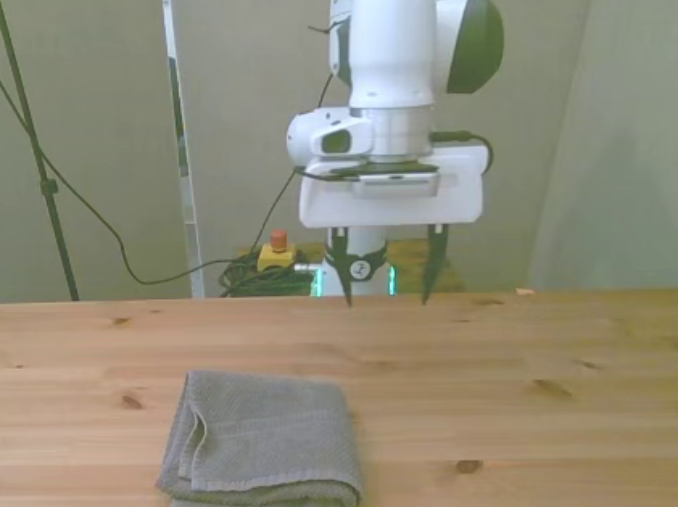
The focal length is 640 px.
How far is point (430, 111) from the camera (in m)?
0.645
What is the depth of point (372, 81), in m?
0.628
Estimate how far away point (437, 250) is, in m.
0.717
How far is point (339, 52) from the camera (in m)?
0.681
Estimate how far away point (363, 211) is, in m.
0.699
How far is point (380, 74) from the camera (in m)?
0.620
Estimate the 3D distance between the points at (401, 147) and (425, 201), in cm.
7.4
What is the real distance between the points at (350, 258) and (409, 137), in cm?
14.9
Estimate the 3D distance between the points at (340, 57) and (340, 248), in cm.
20.3
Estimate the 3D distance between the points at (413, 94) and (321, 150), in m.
0.104
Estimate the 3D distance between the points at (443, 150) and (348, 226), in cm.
12.7
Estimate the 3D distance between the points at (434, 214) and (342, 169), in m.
0.113
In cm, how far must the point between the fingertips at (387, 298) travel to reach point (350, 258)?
7.1
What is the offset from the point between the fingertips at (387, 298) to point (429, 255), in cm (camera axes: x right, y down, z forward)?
4.0, -4.6, -3.8
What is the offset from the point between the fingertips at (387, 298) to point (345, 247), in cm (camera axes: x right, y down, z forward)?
-5.4, -5.6, -3.3
